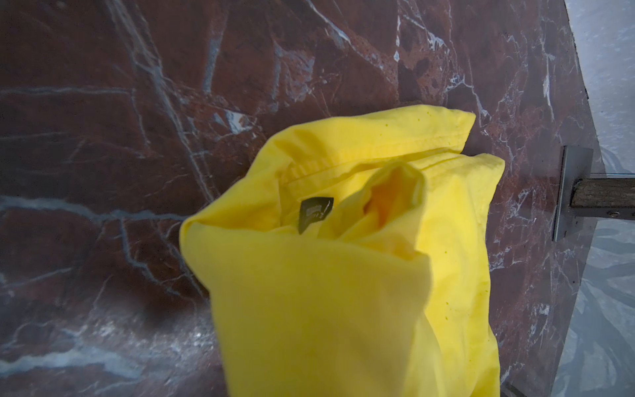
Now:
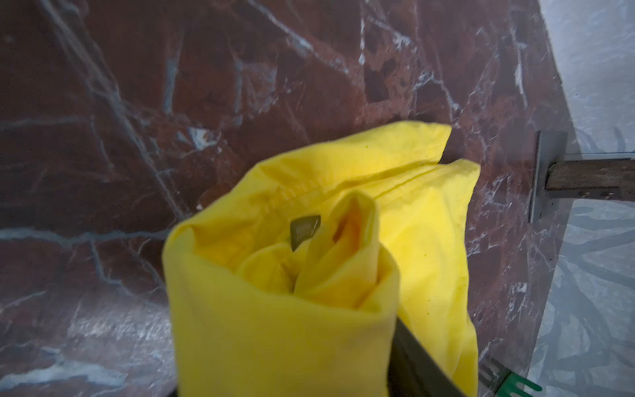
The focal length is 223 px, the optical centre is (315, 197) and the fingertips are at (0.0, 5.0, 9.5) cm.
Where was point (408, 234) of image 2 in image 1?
[428, 226]
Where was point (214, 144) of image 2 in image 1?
[249, 130]
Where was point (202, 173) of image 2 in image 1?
[235, 159]
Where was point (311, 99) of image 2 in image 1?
[345, 91]
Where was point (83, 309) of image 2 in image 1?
[106, 291]
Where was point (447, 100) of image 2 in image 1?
[477, 105]
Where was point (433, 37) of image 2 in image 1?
[465, 40]
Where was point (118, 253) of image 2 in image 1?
[146, 234]
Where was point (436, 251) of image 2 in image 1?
[457, 250]
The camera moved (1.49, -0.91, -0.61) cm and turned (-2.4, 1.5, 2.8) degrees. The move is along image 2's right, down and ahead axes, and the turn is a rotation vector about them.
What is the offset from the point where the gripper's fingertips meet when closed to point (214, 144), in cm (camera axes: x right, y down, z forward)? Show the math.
In image 1: (249, 130)
Lens distortion: small
With the camera's turn undone = (249, 130) rotated by (2.4, -1.5, -2.8) degrees = (238, 123)
Shift in x = 238 - 214 = 24 px
Pixels from centre = 238 - 315 = -77 px
Depth = (focal length · move right - pixels from centre · move ahead) / shift = (223 · 1.49 - (-77) · (-0.61)) / 24 = (332.27 - 46.97) / 24 = 285.3 / 24 = 11.9 cm
Right of the camera ≈ -5.4 cm
Down from the camera ≈ -2.6 cm
Offset = (right, down, depth) - fingertips = (-5.4, -2.6, 11.9) - (0.0, 5.0, 9.5) = (-5.4, -7.6, 2.4) cm
Between the fingers? no
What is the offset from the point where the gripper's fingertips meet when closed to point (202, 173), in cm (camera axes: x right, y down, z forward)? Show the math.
In image 1: (235, 159)
Lens distortion: small
With the camera's turn undone = (235, 159) rotated by (2.4, -1.5, -2.8) degrees = (226, 153)
Shift in x = 226 - 202 = 24 px
Pixels from centre = 226 - 315 = -89 px
Depth = (focal length · move right - pixels from centre · move ahead) / shift = (223 · 1.49 - (-89) · (-0.61)) / 24 = (332.27 - 54.29) / 24 = 277.98 / 24 = 11.6 cm
Right of the camera ≈ -5.9 cm
Down from the camera ≈ -1.1 cm
Offset = (right, down, depth) - fingertips = (-5.9, -1.1, 11.6) - (0.0, 5.0, 9.5) = (-5.9, -6.1, 2.1) cm
Between the fingers? no
